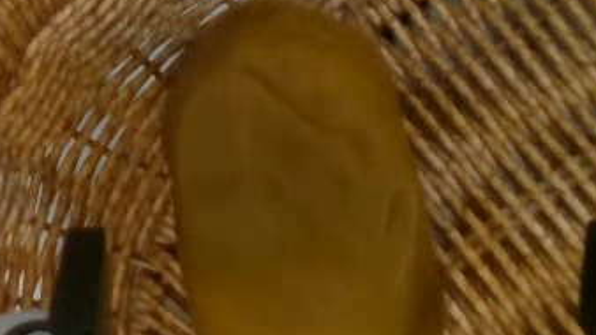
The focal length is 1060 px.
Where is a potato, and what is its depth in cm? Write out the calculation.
Location: (304, 214)
Edges: (177, 235), (424, 194)
Size in pixels = √((424 - 177)² + (235 - 194)²) = 250 px
True size ≈ 5.0 cm
Depth = focal length · true size / size in pixels = 1060 · 5.0 / 250 = 21.2 cm
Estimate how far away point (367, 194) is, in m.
0.21
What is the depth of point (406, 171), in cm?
21.1
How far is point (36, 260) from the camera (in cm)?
24.6
